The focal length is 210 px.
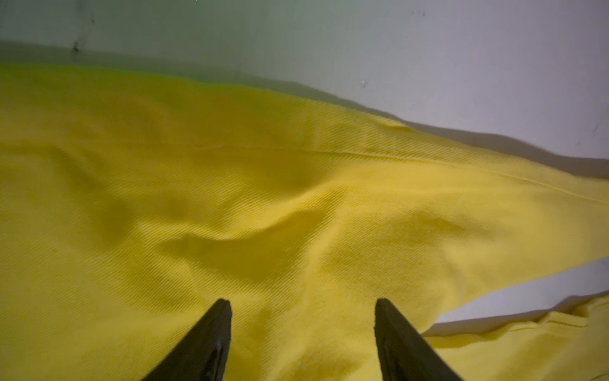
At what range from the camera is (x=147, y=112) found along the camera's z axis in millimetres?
100

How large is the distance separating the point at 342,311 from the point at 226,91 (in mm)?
159

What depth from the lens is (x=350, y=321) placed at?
165mm

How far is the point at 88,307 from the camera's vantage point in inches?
4.62

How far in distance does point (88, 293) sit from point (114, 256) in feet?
0.08

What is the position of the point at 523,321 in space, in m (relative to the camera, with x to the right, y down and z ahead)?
(0.256, 0.143, 0.246)

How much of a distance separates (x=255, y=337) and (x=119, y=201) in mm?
117

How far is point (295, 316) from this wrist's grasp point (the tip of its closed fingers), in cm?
6.5

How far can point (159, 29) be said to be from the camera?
0.09 m

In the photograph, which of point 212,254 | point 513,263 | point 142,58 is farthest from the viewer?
point 513,263

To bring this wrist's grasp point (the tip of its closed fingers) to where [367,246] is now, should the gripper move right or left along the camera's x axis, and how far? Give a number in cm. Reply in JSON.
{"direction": "right", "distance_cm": 4.7}

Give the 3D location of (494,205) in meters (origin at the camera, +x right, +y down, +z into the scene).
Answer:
(0.153, 0.012, 0.170)

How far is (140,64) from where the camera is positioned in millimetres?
94

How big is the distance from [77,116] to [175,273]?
0.09 metres

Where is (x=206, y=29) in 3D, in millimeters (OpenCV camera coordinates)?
(-44, -68, 96)

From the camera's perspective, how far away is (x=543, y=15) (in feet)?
0.44

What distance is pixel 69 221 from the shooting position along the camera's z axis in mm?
105

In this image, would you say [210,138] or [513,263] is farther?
[513,263]

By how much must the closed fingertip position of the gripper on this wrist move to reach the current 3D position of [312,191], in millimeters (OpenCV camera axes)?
(6, -50, 33)

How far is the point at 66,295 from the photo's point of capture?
11.3 centimetres

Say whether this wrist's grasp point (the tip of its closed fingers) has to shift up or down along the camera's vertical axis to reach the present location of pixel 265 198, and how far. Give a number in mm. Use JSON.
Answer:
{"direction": "up", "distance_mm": 46}

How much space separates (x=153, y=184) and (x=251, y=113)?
61mm

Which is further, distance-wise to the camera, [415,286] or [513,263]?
[513,263]

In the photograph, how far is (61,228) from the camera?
4.13 inches

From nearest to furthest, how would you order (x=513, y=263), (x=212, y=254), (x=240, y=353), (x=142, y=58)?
1. (x=142, y=58)
2. (x=212, y=254)
3. (x=240, y=353)
4. (x=513, y=263)

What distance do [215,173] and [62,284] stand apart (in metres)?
0.10
